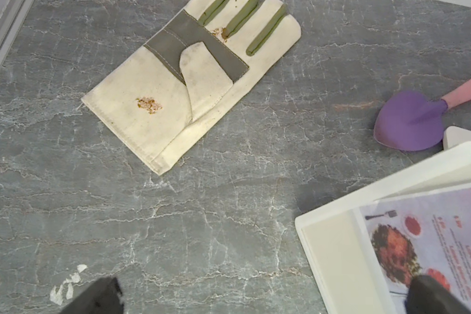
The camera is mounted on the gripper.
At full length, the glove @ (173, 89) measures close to 240 mm.
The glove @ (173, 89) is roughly 132 mm across.
